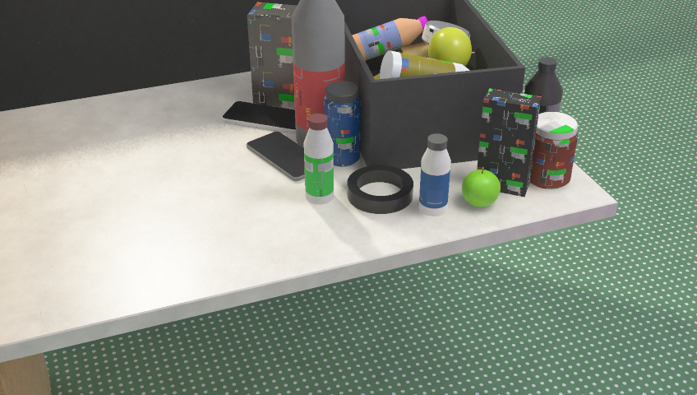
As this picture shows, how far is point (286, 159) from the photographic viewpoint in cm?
152.3

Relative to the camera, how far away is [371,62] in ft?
5.926

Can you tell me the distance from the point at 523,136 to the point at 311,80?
0.364 meters

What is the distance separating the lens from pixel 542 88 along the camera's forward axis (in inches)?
58.22

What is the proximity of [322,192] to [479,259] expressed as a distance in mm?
1098

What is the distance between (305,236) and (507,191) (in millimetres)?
346

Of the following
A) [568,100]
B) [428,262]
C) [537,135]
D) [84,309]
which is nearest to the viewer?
[84,309]

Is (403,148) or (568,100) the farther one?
(568,100)

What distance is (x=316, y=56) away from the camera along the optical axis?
1457mm

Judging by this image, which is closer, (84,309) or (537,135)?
(84,309)

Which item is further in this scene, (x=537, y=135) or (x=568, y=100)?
(x=568, y=100)

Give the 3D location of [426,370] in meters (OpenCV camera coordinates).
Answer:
(0.184, 0.405, 2.074)

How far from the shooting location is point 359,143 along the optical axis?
4.961ft

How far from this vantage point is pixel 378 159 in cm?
149.1

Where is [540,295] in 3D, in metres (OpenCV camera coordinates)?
(0.498, 0.253, 2.298)

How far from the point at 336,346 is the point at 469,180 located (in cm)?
86.9

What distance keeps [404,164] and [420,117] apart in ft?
0.300

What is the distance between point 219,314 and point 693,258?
1.290 meters

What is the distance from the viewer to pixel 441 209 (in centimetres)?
139.4

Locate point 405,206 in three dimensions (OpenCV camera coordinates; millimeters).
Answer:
(91, 15, 1416)

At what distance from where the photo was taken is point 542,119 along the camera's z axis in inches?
56.37

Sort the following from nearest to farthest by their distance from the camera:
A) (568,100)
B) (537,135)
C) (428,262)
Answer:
(537,135), (428,262), (568,100)

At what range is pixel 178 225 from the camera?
1377 millimetres
